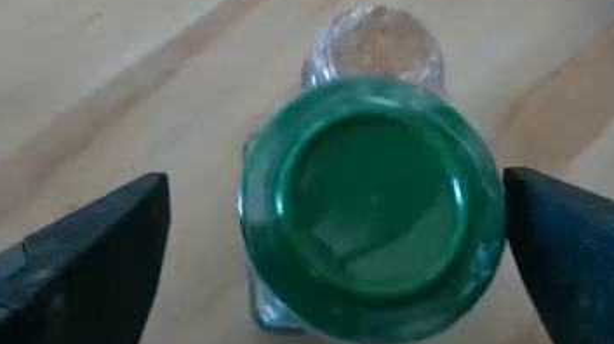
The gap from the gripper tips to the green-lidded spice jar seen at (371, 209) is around 0.017 metres.
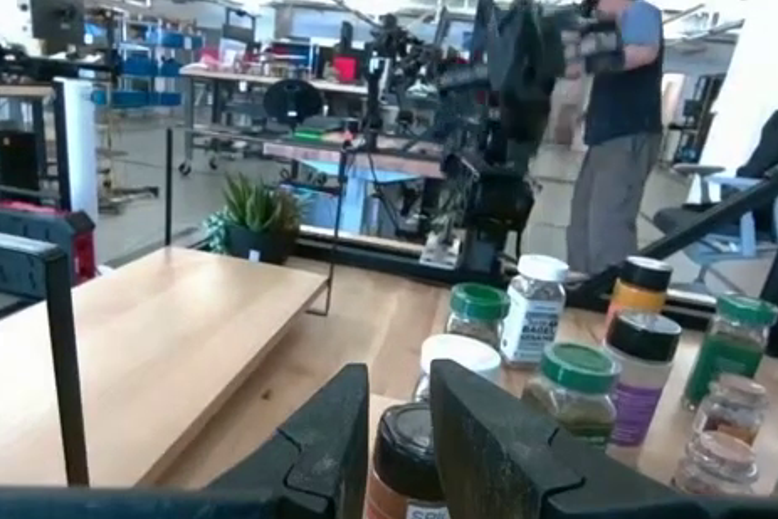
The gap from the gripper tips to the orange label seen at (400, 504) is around 0.139 metres.
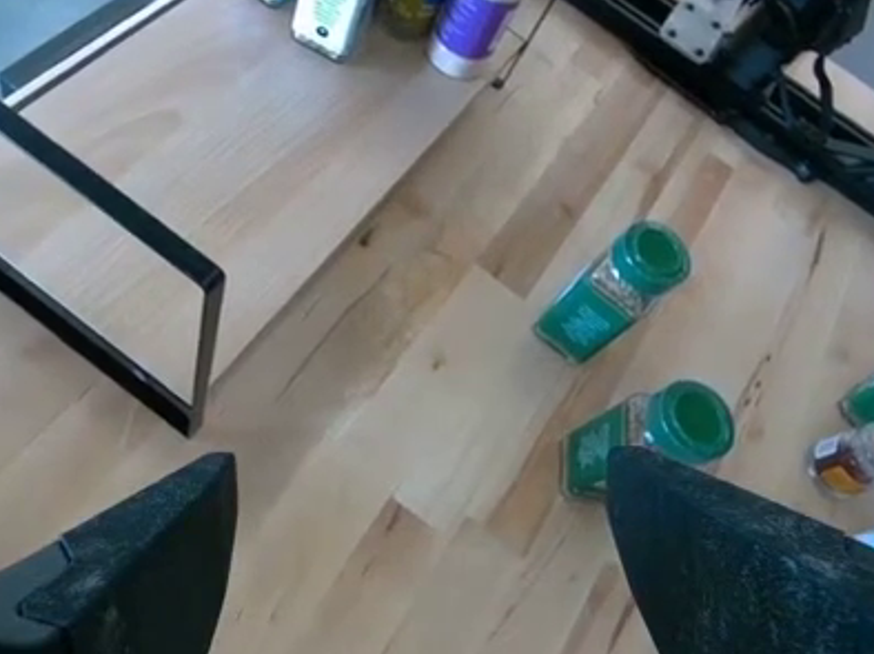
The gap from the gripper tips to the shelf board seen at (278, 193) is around 0.359 metres.
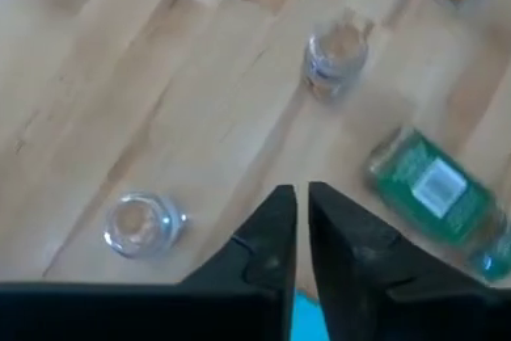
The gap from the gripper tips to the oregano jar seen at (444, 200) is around 0.189 metres.
